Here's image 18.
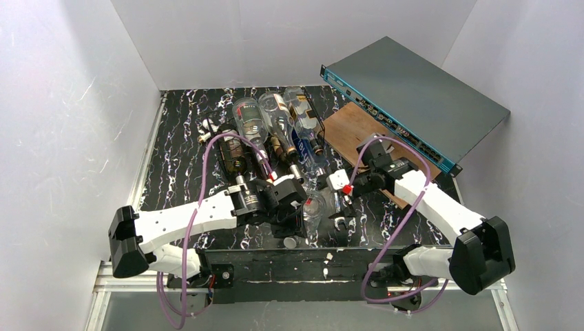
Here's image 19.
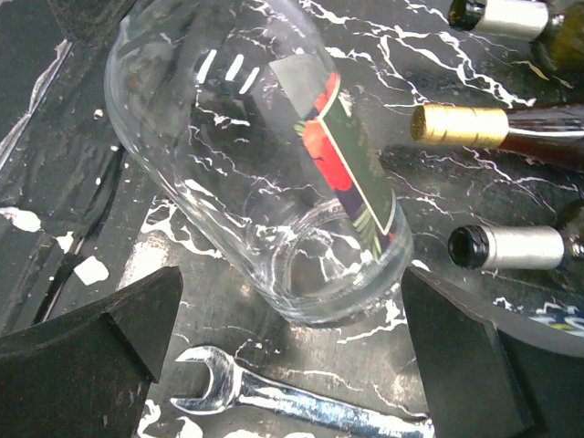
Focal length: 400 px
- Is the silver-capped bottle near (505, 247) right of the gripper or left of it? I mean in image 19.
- right
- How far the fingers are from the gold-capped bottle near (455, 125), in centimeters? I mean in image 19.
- about 19.8 centimeters
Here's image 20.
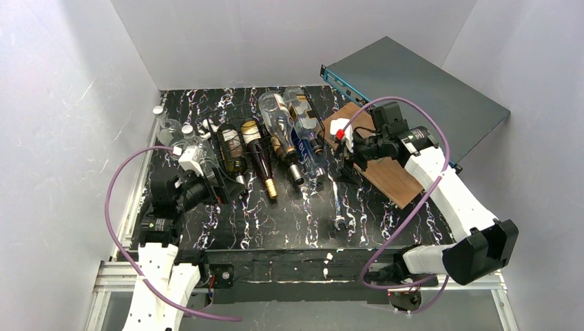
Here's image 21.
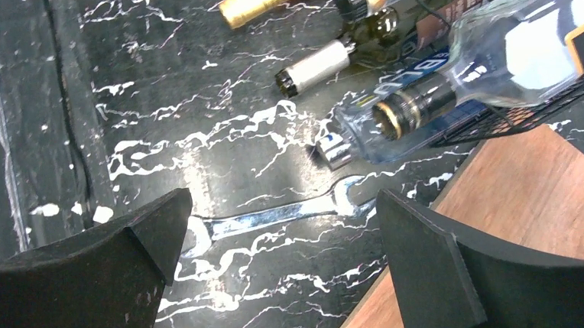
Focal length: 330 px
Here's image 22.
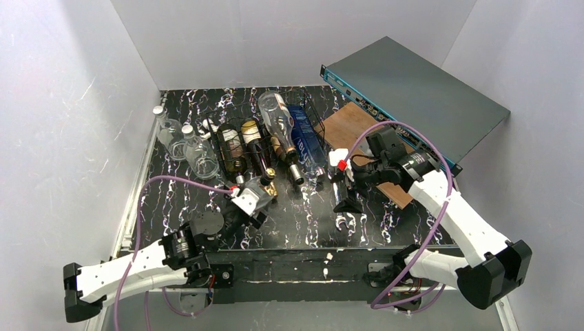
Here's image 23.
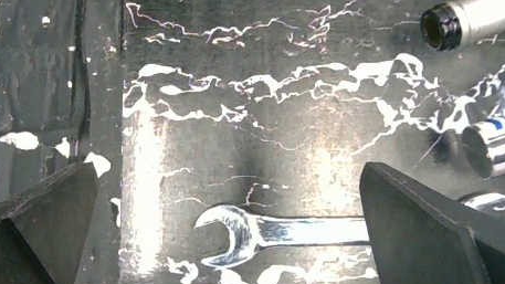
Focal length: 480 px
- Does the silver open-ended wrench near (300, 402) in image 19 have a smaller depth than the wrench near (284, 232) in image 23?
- yep
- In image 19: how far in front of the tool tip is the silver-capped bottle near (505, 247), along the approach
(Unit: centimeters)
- about 6.5 centimeters
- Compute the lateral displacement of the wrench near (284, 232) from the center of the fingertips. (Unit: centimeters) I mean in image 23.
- right: 3.8 centimeters
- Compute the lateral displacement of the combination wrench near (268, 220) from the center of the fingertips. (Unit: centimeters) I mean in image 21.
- left: 1.7 centimeters
